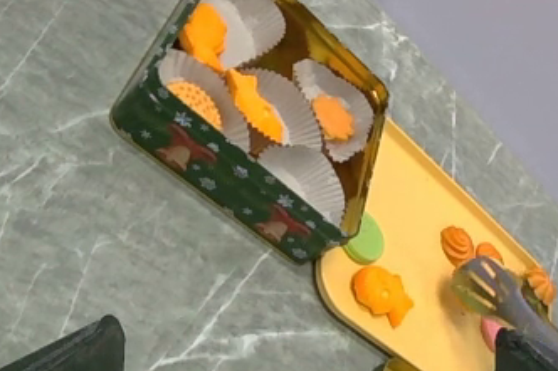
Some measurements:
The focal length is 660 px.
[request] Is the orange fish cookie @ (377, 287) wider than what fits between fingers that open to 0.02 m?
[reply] Yep.
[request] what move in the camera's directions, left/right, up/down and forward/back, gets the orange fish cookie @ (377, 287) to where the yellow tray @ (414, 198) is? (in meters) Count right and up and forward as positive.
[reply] (0.042, 0.078, 0.109)
